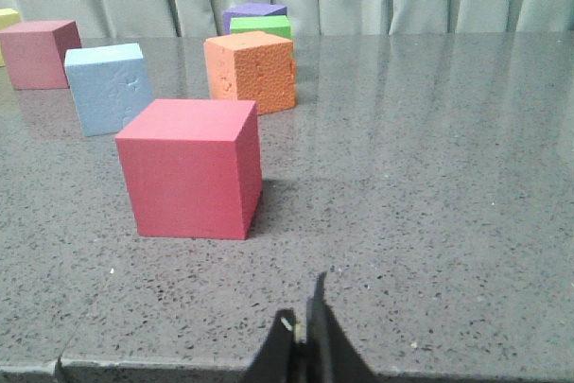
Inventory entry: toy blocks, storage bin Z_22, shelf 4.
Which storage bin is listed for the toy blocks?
Bin Z_22

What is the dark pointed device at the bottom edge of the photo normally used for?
Gripping and picking things up

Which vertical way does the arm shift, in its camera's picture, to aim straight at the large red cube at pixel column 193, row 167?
Up.

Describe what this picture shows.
Several colourful blocks sit on a speckled grey surface, with the dark tip of a gripper at the bottom edge.

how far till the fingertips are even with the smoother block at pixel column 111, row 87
0.299 m.

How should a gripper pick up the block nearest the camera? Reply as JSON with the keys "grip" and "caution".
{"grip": "close gently on two opposite sides", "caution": "avoid bumping the neighbouring blocks"}

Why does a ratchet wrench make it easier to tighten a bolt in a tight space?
It turns the bolt in one direction and swings back freely, so it need not be lifted off and refitted.

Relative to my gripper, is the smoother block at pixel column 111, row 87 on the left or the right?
Left.

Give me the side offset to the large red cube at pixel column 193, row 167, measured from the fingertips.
Left: 0.056 m.

